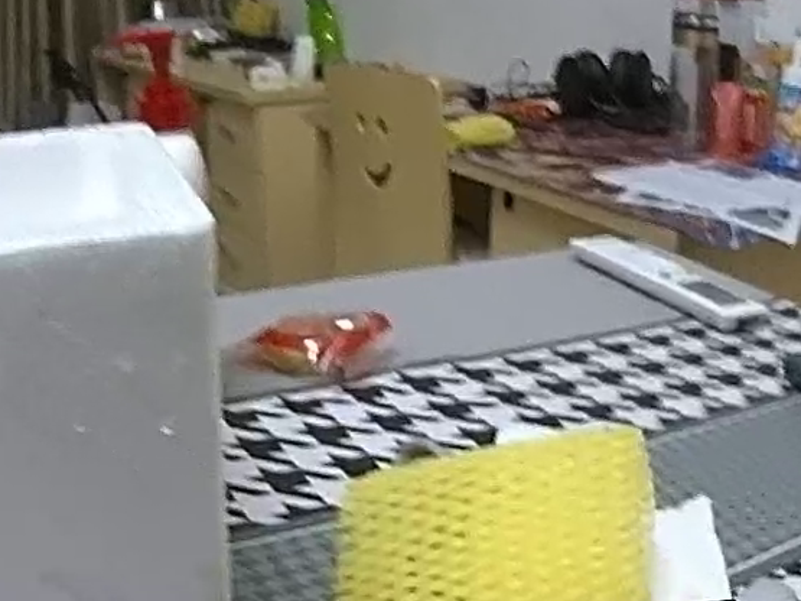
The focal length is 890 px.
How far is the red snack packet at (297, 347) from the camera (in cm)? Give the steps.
True size ≈ 8.3 cm
Endpoints: (240, 350), (380, 344)
Size in the image = √((380 - 240)² + (350 - 344)²) = 140 px
Depth = focal length × true size / size in the image = 890 × 8.3 / 140 = 52.8 cm
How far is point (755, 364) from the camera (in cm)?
52.7
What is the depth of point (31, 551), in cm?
23.0
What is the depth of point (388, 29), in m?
2.425
